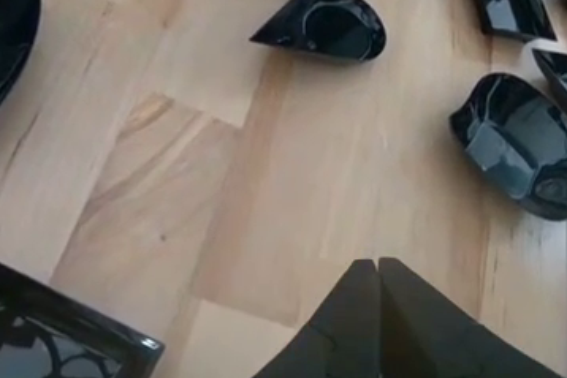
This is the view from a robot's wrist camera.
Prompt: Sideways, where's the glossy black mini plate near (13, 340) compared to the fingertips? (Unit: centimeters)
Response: That's 11.0 cm left.

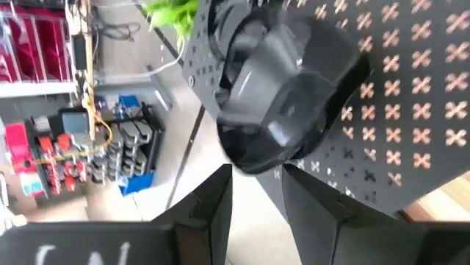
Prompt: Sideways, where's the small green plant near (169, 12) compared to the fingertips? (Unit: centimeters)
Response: That's 8.5 cm left.

